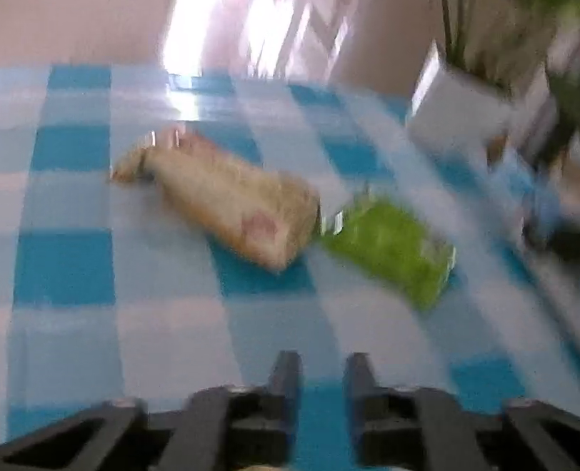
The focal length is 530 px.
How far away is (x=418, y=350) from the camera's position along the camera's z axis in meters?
0.284

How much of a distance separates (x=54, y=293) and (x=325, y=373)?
142 millimetres

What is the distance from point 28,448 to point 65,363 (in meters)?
0.161

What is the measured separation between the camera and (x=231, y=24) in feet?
5.136

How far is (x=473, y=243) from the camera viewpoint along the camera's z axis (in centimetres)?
38.6

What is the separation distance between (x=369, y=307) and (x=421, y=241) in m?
0.062

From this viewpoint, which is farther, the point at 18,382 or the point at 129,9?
the point at 129,9

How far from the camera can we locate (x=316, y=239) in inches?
13.01

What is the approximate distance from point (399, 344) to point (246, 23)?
1.537m

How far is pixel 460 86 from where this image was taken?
43.1 cm

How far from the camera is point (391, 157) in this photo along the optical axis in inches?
17.74

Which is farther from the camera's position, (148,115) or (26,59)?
(26,59)

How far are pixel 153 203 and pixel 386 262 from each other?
0.145 m

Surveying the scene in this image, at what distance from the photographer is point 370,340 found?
281 millimetres

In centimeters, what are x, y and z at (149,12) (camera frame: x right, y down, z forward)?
(-43.0, -67.0, 146.8)

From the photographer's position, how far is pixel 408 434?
0.090 metres

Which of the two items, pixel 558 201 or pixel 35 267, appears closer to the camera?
pixel 558 201

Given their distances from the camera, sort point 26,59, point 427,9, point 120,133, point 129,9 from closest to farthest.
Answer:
point 120,133, point 427,9, point 26,59, point 129,9

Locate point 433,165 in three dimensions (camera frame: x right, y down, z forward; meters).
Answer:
(0.130, -0.064, 0.469)

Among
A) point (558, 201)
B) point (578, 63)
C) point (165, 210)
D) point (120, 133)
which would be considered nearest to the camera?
point (558, 201)

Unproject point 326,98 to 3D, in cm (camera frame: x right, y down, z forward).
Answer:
(3.5, -13.3, 50.4)

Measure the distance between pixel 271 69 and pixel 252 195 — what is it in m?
1.168

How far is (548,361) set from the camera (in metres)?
0.308
